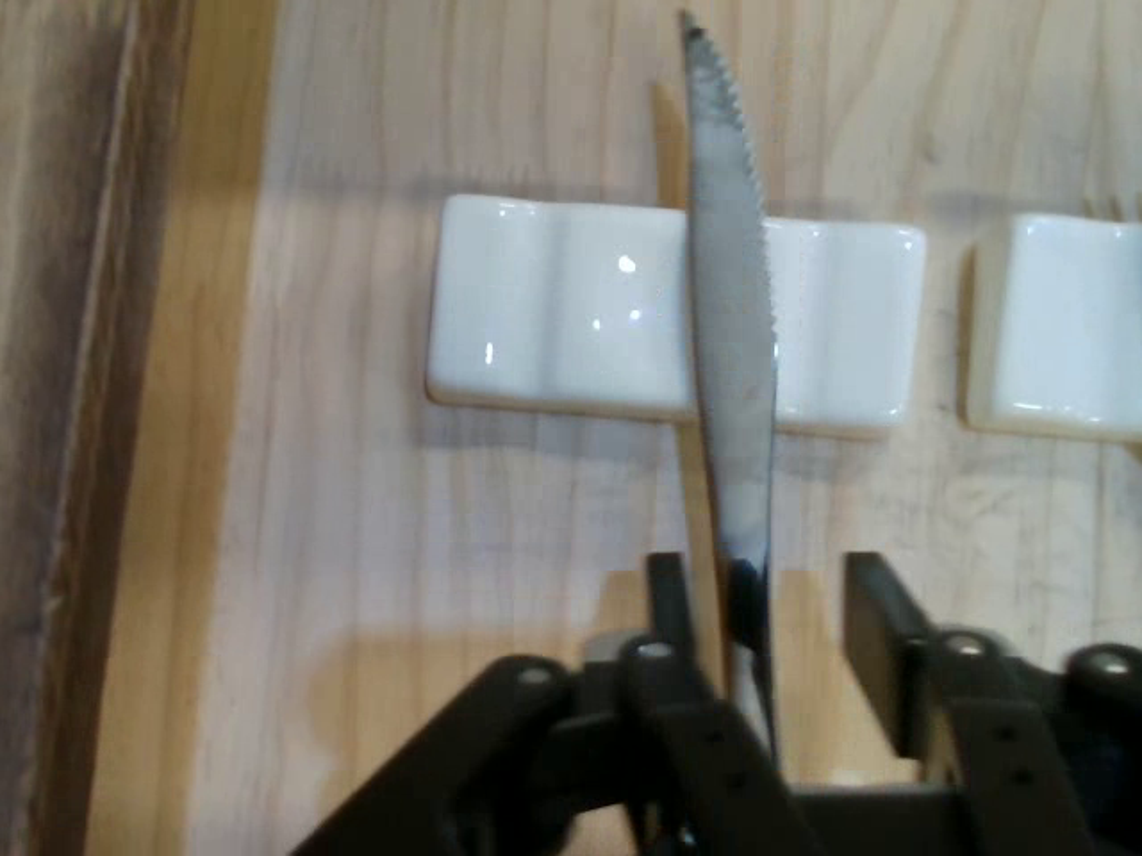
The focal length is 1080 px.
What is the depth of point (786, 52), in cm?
25.8
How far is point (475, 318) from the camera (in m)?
0.235
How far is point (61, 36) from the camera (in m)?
0.150
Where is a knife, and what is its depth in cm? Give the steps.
Location: (732, 295)
Endpoints: (696, 386), (774, 380)
Size in pixels = √((774 - 696)² + (386 - 380)²) = 78 px
Physical size ≈ 1.7 cm
Depth = focal length · physical size / size in pixels = 1080 · 1.7 / 78 = 23.5 cm
